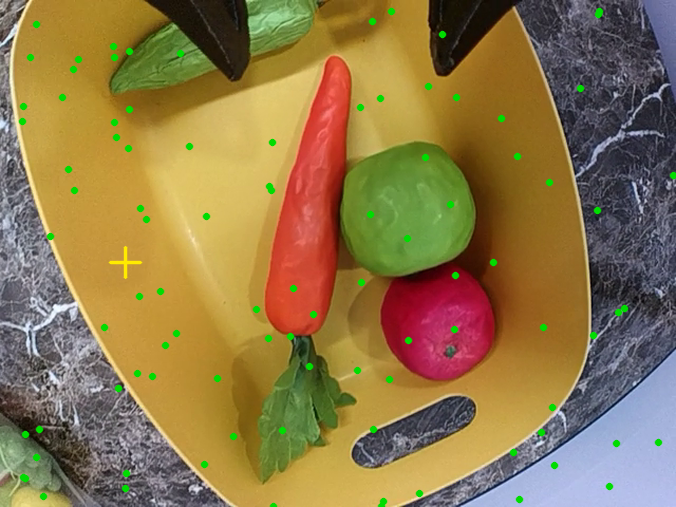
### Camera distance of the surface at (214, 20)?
64 millimetres

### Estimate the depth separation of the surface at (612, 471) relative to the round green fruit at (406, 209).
117 millimetres

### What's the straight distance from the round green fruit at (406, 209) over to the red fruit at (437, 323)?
70 millimetres

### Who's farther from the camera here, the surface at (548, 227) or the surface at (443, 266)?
The surface at (443, 266)

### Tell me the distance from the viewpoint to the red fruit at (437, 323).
199 millimetres

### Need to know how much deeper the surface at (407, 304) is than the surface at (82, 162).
72 millimetres

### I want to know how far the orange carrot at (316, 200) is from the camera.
203 millimetres

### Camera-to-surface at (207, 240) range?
229 millimetres

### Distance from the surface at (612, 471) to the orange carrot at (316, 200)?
445 millimetres

